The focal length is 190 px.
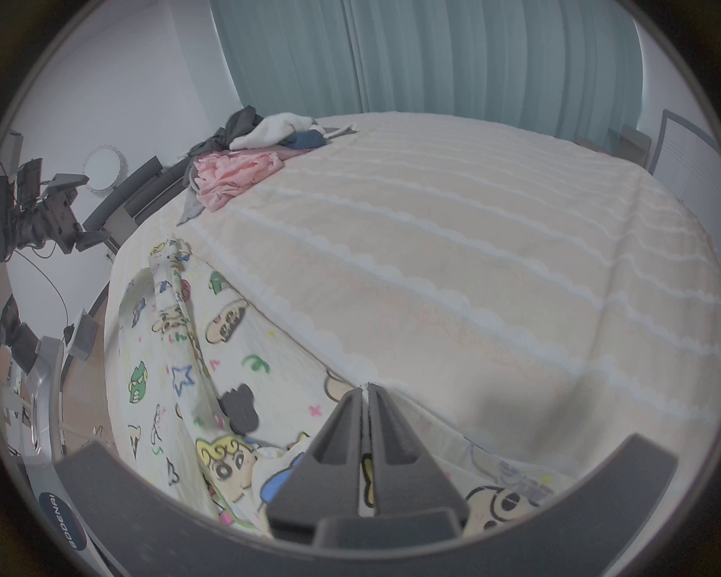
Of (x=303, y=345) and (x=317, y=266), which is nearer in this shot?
(x=303, y=345)

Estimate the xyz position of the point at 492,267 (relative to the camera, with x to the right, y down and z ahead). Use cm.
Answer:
(11.6, -1.9, 15.0)

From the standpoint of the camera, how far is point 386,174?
28.6 cm

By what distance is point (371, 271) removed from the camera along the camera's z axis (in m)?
0.17

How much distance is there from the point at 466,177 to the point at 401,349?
0.28m

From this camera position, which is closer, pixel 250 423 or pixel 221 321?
pixel 250 423

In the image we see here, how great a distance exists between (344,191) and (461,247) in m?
0.19

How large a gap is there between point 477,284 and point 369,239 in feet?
0.36

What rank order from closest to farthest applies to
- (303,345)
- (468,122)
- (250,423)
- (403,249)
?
(250,423) → (303,345) → (403,249) → (468,122)

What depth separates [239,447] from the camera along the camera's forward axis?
0.08 m

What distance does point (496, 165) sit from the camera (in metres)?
0.28

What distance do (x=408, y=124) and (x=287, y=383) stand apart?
0.81 m

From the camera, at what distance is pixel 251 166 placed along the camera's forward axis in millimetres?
376

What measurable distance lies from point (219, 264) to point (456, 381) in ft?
0.93

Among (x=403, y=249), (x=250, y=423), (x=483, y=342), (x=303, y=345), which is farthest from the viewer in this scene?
(x=403, y=249)

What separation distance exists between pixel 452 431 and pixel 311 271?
0.17 meters

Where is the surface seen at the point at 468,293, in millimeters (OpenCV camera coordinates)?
(85, 4, 140)

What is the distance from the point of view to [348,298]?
156 mm

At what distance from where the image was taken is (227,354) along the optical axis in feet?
0.42

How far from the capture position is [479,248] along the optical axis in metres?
0.17

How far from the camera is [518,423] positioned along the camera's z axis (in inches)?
3.24

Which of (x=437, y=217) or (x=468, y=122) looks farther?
(x=468, y=122)

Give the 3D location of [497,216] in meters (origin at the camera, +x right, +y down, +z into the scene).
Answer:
(0.159, -0.083, 0.189)
